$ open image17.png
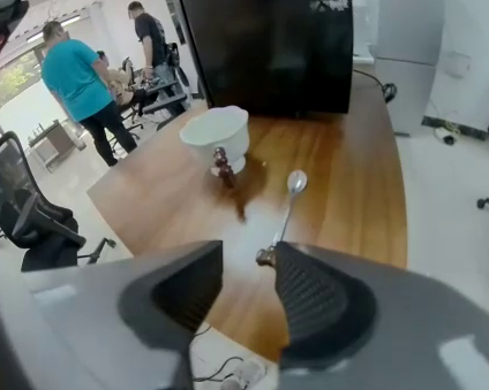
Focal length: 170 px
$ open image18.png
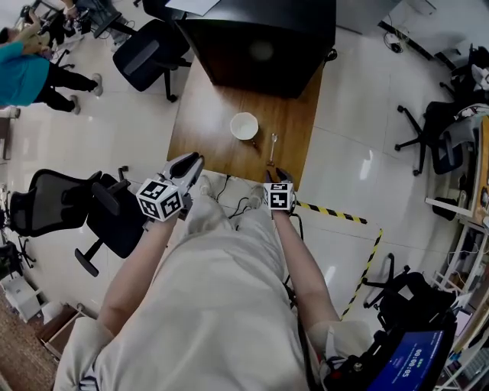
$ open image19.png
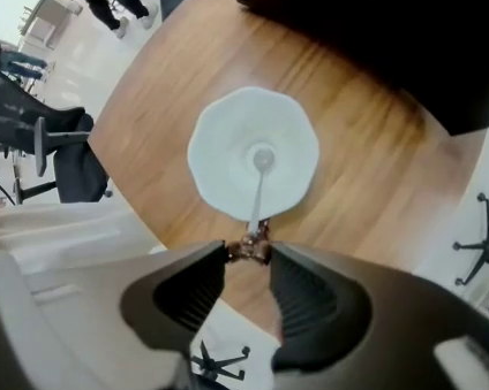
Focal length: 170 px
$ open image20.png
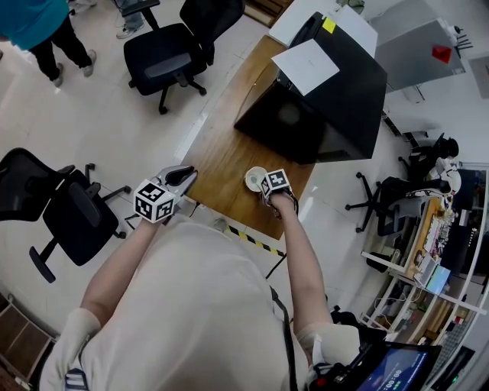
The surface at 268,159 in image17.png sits 28 cm from the camera.
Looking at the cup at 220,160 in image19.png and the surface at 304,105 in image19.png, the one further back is the surface at 304,105 in image19.png.
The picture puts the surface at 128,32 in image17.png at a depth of 202 cm.
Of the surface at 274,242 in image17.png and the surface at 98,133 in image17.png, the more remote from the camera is the surface at 98,133 in image17.png.
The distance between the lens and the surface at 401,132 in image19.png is 16 cm.
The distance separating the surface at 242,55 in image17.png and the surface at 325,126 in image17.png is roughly 23 cm.
